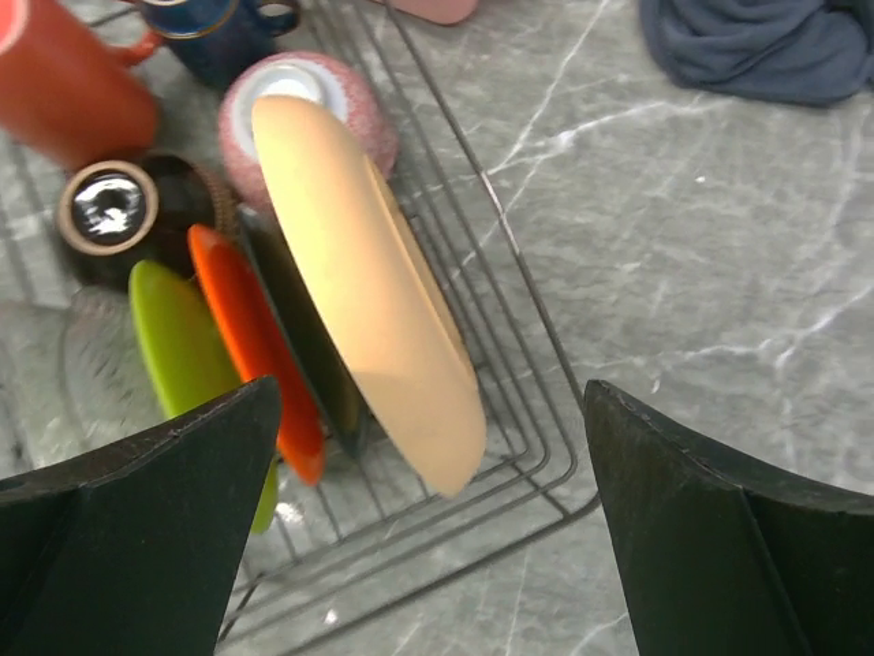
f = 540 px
The orange-red plate seen at (x=235, y=297) to the right of the gripper? (yes/no) -> no
Is the tan plate seen at (x=372, y=286) or the orange mug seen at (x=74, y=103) located farther from the gripper's fingertips? -> orange mug
Quick one: in the image, is the orange-red plate seen at (x=235, y=297) right of the grey cloth seen at (x=781, y=51) or left of it? -> left
quick one: in the image, would the orange-red plate seen at (x=235, y=297) go down or up to get to the orange mug? -> up
Hey, in this wrist-cam shot, is the orange-red plate seen at (x=235, y=297) down or up from the grey cloth seen at (x=781, y=51)? -> down
The grey cloth seen at (x=781, y=51) is staying where it is; to get the tan plate seen at (x=372, y=286) there, must it go farther from the camera or closer to it? -> farther
